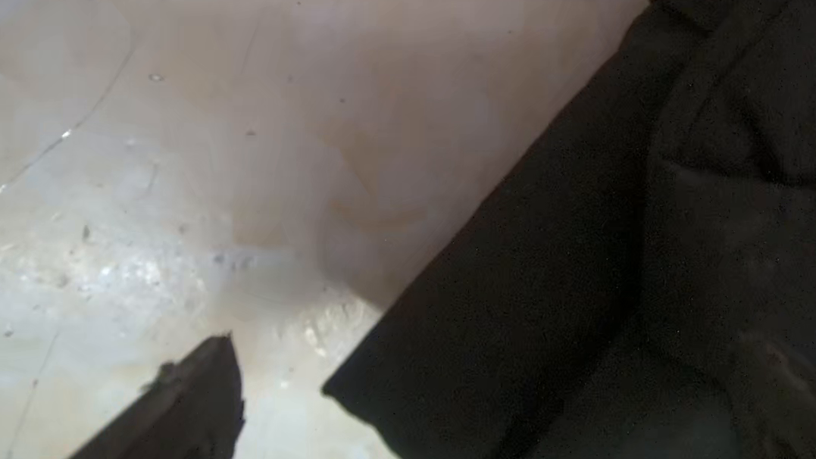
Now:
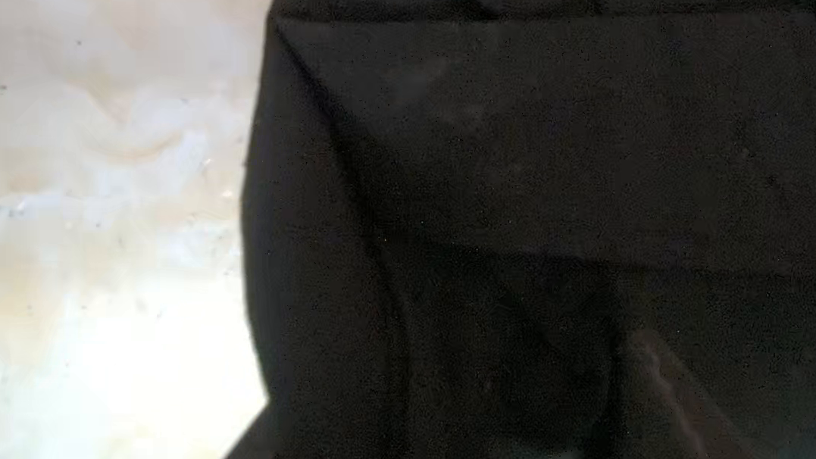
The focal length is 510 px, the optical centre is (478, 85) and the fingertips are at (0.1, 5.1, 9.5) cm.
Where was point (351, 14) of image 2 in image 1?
[704, 162]
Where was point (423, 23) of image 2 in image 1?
[752, 182]
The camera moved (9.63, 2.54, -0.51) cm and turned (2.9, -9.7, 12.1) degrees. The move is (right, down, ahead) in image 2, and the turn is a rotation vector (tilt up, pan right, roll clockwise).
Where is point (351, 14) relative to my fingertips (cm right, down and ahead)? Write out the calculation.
Same point in image 1: (704, 162)
Lens distortion: small
Corrected for the turn = (704, 162) rotated by (-2.9, 9.7, -12.1) degrees = (834, 133)
Disparity in x = 834 − 351 = 483 px
Pixels from centre = 834 − 478 = 356 px
Depth = (focal length × move right − pixels from centre × move ahead) ÷ disparity = (510 × 9.63 − 356 × (-0.51)) ÷ 483 = (4911.3 − (-181.56)) ÷ 483 = 5092.86 ÷ 483 = 10.5 cm
Right of the camera = (x − centre x) × depth ÷ focal length = (351 − 478) × 10.5 ÷ 510 = -2.6 cm
Down from the camera = (y − centre y) × depth ÷ focal length = (14 − 85) × 10.5 ÷ 510 = -1.5 cm
Offset = (right, down, depth) − fingertips = (-2.6, -1.5, 10.5) − (0.1, 5.1, 9.5) = (-2.7, -6.6, 1.0) cm
Between the fingers? no
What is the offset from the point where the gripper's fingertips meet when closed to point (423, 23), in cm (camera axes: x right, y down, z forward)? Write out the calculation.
Same point in image 1: (752, 182)
Lens distortion: small
Corrected for the turn = (752, 182) rotated by (-2.9, 9.7, -12.1) degrees = (898, 145)
Disparity in x = 898 − 423 = 475 px
Pixels from centre = 898 − 478 = 420 px
Depth = (focal length × move right − pixels from centre × move ahead) ÷ disparity = (510 × 9.63 − 420 × (-0.51)) ÷ 475 = (4911.3 − (-214.2)) ÷ 475 = 5125.5 ÷ 475 = 10.8 cm
Right of the camera = (x − centre x) × depth ÷ focal length = (423 − 478) × 10.8 ÷ 510 = -1.2 cm
Down from the camera = (y − centre y) × depth ÷ focal length = (23 − 85) × 10.8 ÷ 510 = -1.3 cm
Offset = (right, down, depth) − fingertips = (-1.2, -1.3, 10.8) − (0.1, 5.1, 9.5) = (-1.3, -6.4, 1.3) cm
Between the fingers? no
